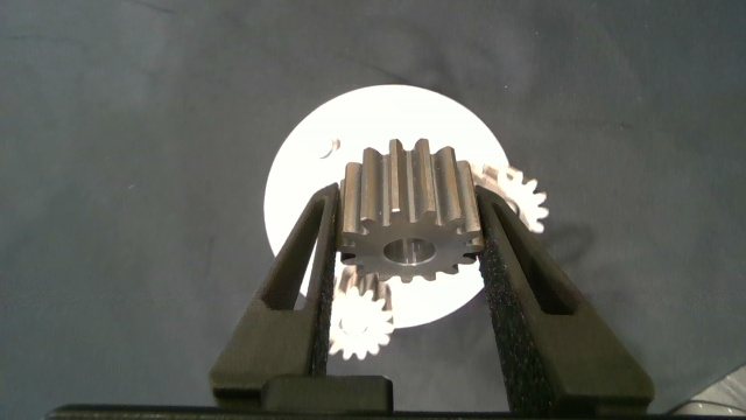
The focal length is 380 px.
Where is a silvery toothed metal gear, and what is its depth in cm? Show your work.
Location: (410, 235)
Edge pixels: (340, 213), (476, 208)
Size in the image = √((476 − 340)² + (213 − 208)²) = 136 px
Real size ≈ 3.8 cm
Distance = focal length × real size ÷ size in the image = 380 × 3.8 ÷ 136 = 10.6 cm
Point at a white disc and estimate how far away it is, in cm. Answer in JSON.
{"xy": [377, 114], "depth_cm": 19.3}
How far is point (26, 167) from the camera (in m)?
0.21
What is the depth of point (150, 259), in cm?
22.5
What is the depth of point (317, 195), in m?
0.11
